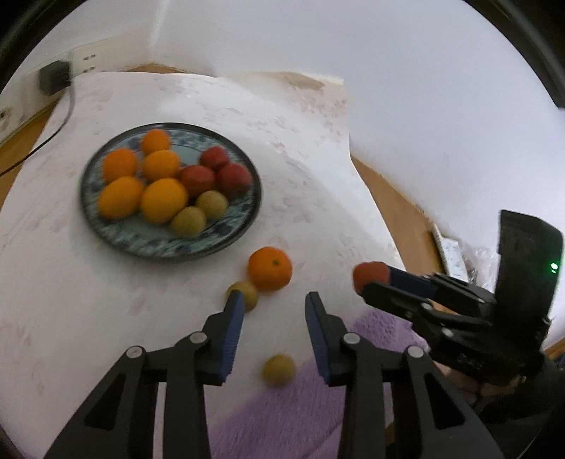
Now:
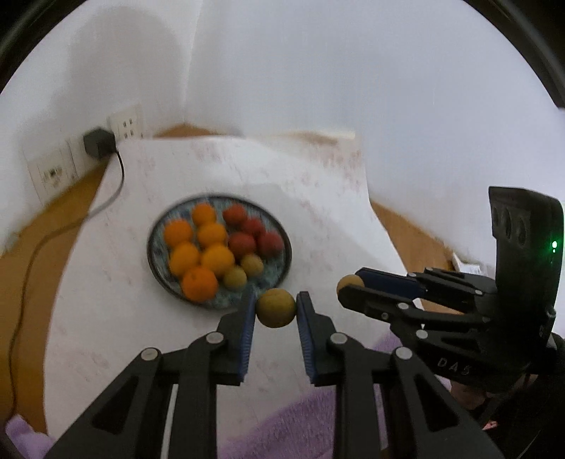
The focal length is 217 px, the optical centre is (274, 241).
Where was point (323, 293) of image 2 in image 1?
[299, 247]
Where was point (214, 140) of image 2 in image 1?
[182, 75]
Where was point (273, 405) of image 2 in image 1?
[239, 397]
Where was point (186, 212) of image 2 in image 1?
[134, 140]
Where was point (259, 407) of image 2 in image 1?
[221, 401]
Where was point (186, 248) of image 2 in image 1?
[127, 182]
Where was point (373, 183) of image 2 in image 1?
[355, 137]
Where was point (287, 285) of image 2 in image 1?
[254, 230]
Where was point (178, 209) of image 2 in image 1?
[125, 136]
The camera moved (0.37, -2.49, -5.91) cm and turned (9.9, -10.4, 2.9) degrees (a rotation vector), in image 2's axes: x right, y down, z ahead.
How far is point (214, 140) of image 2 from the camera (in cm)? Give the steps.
In image 1: (182, 75)
Lens distortion: too large to triangulate
Depth by eye ≈ 41.3 cm
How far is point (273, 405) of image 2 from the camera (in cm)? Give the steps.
In image 1: (239, 397)
Lens distortion: too large to triangulate
Depth by eye ≈ 16.4 cm
